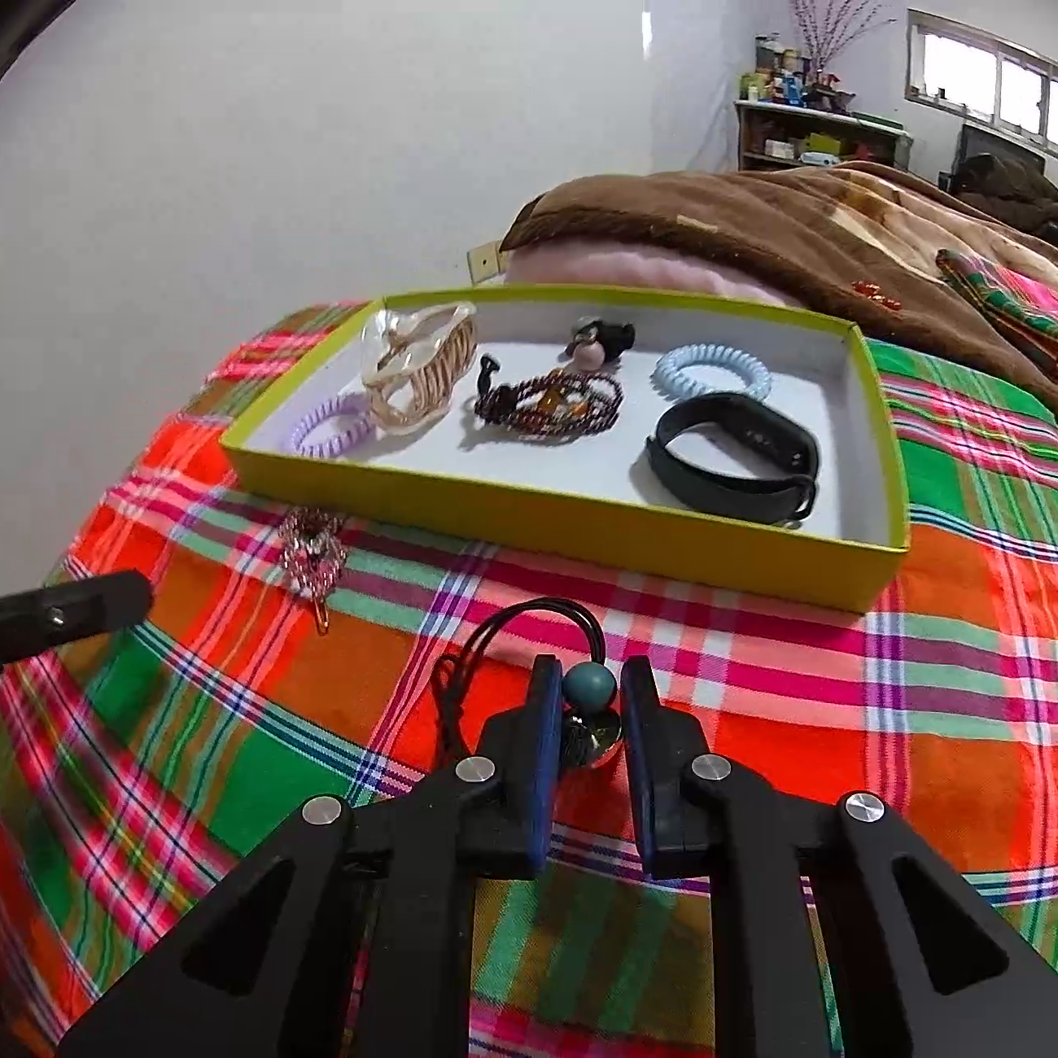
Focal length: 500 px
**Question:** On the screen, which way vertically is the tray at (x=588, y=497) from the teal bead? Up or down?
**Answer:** Up

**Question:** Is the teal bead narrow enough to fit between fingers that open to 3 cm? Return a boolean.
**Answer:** True

